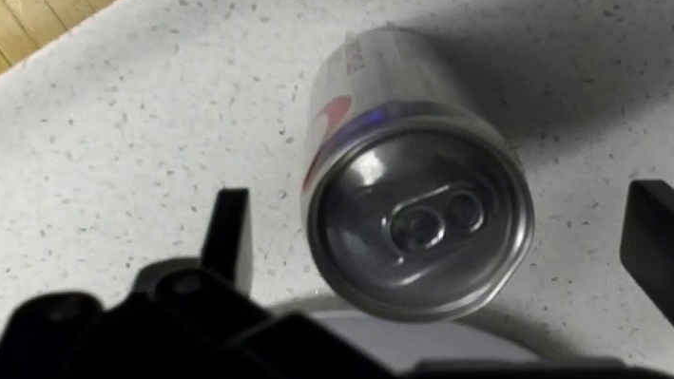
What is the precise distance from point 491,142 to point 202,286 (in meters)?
0.080

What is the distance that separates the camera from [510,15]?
252 millimetres

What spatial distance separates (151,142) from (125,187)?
22 mm

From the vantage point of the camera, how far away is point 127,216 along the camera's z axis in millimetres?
280

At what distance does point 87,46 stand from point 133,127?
35mm

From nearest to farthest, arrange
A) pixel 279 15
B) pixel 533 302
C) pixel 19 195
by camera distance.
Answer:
pixel 279 15
pixel 19 195
pixel 533 302

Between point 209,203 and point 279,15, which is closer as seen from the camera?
point 279,15

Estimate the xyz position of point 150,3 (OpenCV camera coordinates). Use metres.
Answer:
(-0.068, -0.068, 0.246)

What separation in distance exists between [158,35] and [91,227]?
0.280ft

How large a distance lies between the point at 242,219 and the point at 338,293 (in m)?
0.044

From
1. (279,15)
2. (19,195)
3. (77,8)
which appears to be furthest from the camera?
(77,8)

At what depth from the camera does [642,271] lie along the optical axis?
0.156m

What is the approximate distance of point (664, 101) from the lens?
0.267m

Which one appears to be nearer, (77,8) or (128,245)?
(128,245)

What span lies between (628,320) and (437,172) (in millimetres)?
185

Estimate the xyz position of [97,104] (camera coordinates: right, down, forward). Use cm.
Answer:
(-9.2, -3.2, 26.0)

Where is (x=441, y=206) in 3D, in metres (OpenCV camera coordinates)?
(0.024, 0.004, 0.166)

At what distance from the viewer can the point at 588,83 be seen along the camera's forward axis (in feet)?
0.864

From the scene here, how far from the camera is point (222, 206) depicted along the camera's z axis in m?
0.146

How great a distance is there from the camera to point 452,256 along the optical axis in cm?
17.2

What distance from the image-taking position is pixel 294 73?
0.847ft

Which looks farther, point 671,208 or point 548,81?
point 548,81

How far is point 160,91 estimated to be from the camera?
0.850 ft
